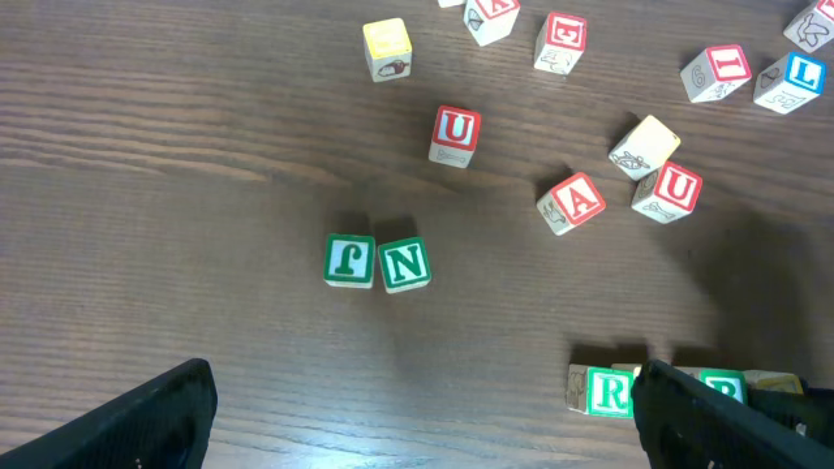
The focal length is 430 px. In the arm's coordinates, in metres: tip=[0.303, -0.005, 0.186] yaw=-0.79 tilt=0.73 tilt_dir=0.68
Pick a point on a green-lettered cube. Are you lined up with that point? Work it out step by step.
Green-lettered cube: pixel (352, 249)
Going straight down, the gripper lands at: (391, 361)
Error right in the picture ≈ -0.027 m
Error up in the picture ≈ 0.069 m
Picture right, in the arm's axes = (cos(yaw), sin(yaw)) = (cos(-0.79), sin(-0.79)) = (0.704, -0.710)
Picture up, in the arm's axes = (-sin(yaw), cos(yaw)) = (0.710, 0.704)
Move = error right × picture right + error up × picture up = -0.027 × (0.704, -0.710) + 0.069 × (0.710, 0.704) = (0.030, 0.068) m
Goal = tip + move = (0.303, -0.005) + (0.030, 0.068) = (0.333, 0.063) m
Distance to move = √(0.030² + 0.068²) = 0.074 m
Lined up (within 0.02 m)? 0.074 ≥ 0.02, so no
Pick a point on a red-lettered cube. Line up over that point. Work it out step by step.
Red-lettered cube: pixel (571, 202)
Going straight down, the gripper lands at: (391, 361)
Error right in the picture ≈ 0.118 m
Error up in the picture ≈ 0.104 m
Picture right, in the arm's axes = (cos(yaw), sin(yaw)) = (cos(-0.79), sin(-0.79)) = (0.704, -0.710)
Picture up, in the arm's axes = (-sin(yaw), cos(yaw)) = (0.710, 0.704)
Move = error right × picture right + error up × picture up = 0.118 × (0.704, -0.710) + 0.104 × (0.710, 0.704) = (0.157, -0.011) m
Goal = tip + move = (0.303, -0.005) + (0.157, -0.011) = (0.460, -0.016) m
Distance to move = √(0.157² + (-0.011)²) = 0.157 m
Lined up already (within 0.02 m)? 0.157 ≥ 0.02, so no
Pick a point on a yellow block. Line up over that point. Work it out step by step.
Yellow block: pixel (386, 34)
Going straight down, the gripper lands at: (391, 361)
Error right in the picture ≈ -0.010 m
Error up in the picture ≈ 0.226 m
Picture right, in the arm's axes = (cos(yaw), sin(yaw)) = (cos(-0.79), sin(-0.79)) = (0.704, -0.710)
Picture up, in the arm's axes = (-sin(yaw), cos(yaw)) = (0.710, 0.704)
Move = error right × picture right + error up × picture up = -0.010 × (0.704, -0.710) + 0.226 × (0.710, 0.704) = (0.153, 0.166) m
Goal = tip + move = (0.303, -0.005) + (0.153, 0.166) = (0.456, 0.161) m
Distance to move = √(0.153² + 0.166²) = 0.226 m
Lined up already (within 0.02 m)? 0.226 ≥ 0.02, so no
